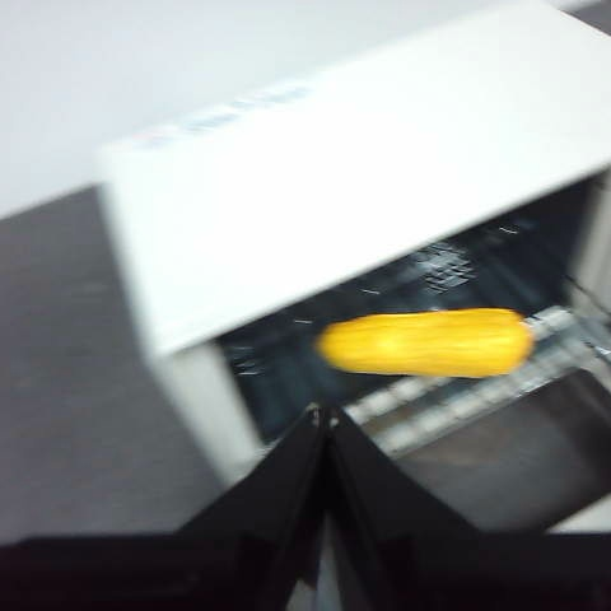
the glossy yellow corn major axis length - 13.4cm.
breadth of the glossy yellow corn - 3.9cm.
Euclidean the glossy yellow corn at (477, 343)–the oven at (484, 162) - 10.5cm.
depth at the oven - 32.9cm.
